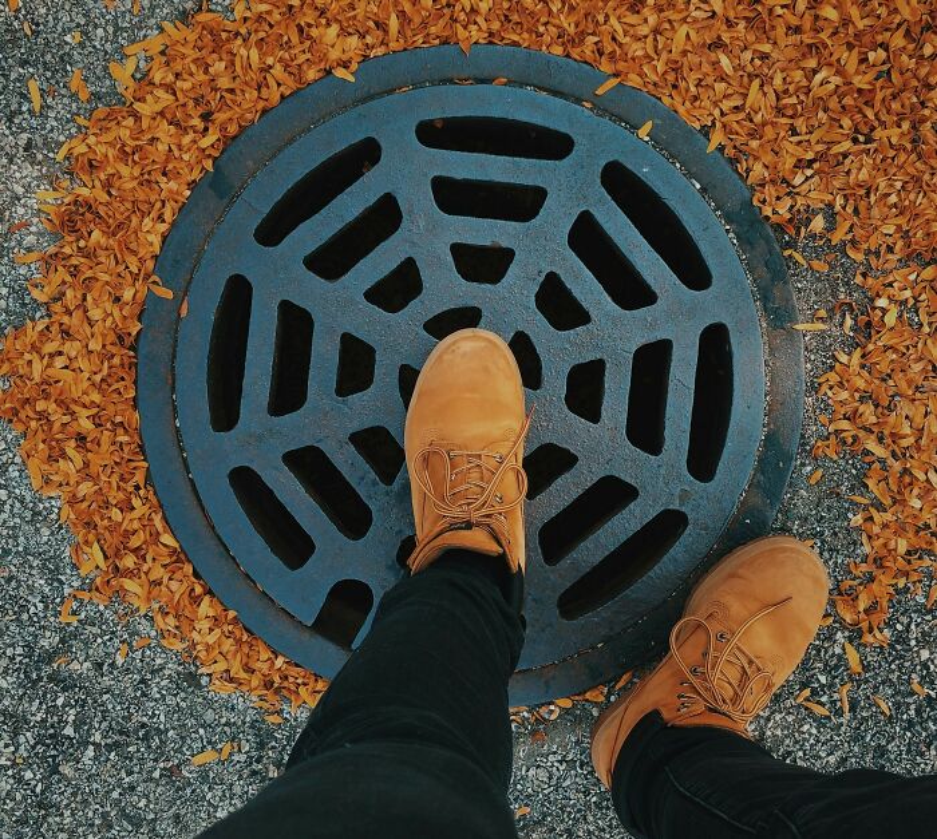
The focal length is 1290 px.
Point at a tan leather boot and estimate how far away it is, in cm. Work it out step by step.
Location: (726, 646)
Edges: (597, 772), (817, 558)
Apparent size = √((817 − 597)² + (772 − 558)²) = 307 px
Real size ≈ 29.6 cm
Distance = focal length × real size ÷ apparent size = 1290 × 29.6 ÷ 307 = 124.4 cm
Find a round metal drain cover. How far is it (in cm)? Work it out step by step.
Location: (433, 266)
Edges: (143, 352), (797, 347)
Apparent size = √((797 − 143)² + (352 − 347)²) = 654 px
Real size ≈ 63.9 cm
Distance = focal length × real size ÷ apparent size = 1290 × 63.9 ÷ 654 = 126.0 cm
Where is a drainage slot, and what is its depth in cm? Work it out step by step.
Location: (494, 137)
Edges: (416, 130), (572, 145)
Apparent size = √((572 − 416)² + (145 − 130)²) = 157 px
Real size ≈ 15.7 cm
Distance = focal length × real size ÷ apparent size = 1290 × 15.7 ÷ 157 = 129.0 cm
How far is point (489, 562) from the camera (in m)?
1.230
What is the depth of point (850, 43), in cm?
124.5
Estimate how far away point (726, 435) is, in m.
1.259
